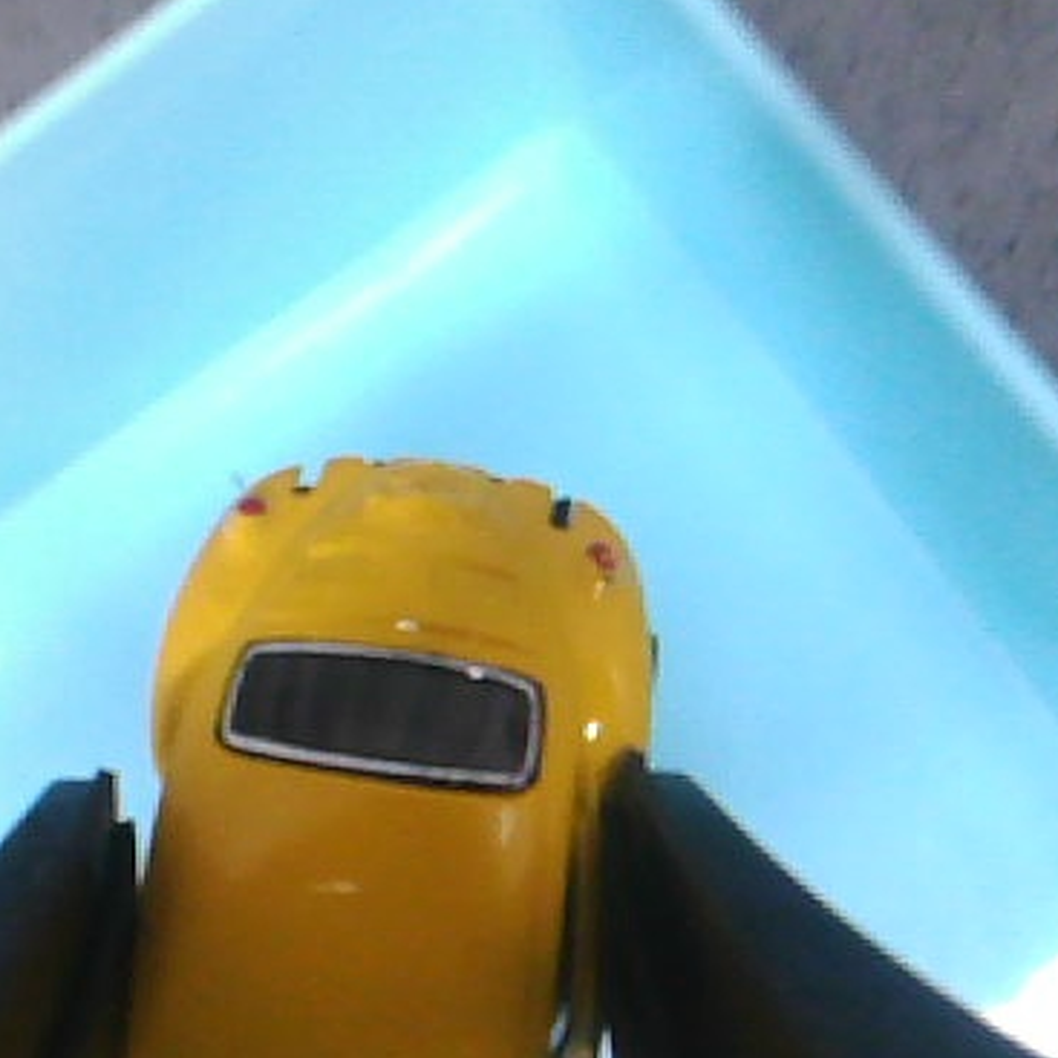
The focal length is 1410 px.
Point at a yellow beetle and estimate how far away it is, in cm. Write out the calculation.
Location: (405, 667)
Edges: (150, 868), (588, 917)
Apparent size = sqrt((588 - 150)^2 + (917 - 868)^2) = 441 px
True size ≈ 3.6 cm
Distance from the camera = focal length * true size / apparent size = 1410 * 3.6 / 441 = 11.5 cm
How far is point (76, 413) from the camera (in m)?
0.30
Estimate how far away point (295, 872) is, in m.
0.11
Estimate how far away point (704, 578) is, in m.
0.28
